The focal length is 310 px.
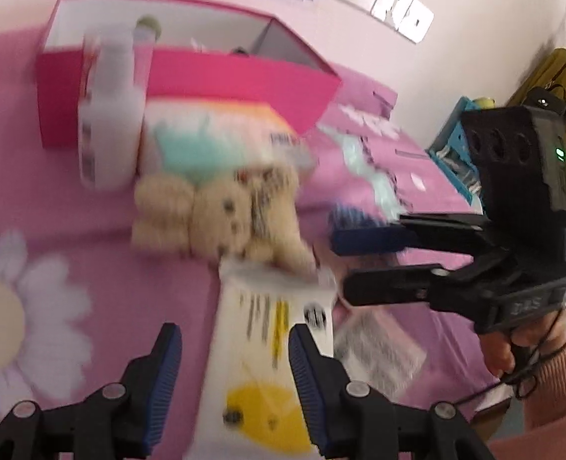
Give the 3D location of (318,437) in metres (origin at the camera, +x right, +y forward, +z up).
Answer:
(0.012, 0.067, -0.054)

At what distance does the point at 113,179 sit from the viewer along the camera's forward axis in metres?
0.186

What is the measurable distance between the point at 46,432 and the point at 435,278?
15.9 cm

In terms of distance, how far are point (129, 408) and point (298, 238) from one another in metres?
0.158

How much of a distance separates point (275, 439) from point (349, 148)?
0.338 metres

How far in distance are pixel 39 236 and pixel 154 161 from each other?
0.286 feet

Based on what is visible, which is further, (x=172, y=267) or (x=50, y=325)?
(x=172, y=267)

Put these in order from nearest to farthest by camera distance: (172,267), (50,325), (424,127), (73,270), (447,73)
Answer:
(50,325) → (73,270) → (172,267) → (447,73) → (424,127)

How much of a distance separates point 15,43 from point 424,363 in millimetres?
542

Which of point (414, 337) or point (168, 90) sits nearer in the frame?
point (168, 90)

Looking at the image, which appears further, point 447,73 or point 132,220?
point 447,73

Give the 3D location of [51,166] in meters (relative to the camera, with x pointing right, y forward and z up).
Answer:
(-0.174, 0.183, 0.054)

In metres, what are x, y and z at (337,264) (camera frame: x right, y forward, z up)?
(0.043, 0.239, -0.027)

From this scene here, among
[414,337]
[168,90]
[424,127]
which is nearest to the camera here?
[168,90]

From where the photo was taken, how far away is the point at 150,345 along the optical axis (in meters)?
0.144

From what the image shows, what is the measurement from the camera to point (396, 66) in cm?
56.4

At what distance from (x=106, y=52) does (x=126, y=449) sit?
17.7 cm

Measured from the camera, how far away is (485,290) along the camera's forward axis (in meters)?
0.113

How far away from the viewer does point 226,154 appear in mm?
188

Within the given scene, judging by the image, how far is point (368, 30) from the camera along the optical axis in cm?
46.6

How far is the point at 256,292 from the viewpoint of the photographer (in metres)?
0.182

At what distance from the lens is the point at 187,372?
0.144 metres

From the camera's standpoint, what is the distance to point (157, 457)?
0.108m
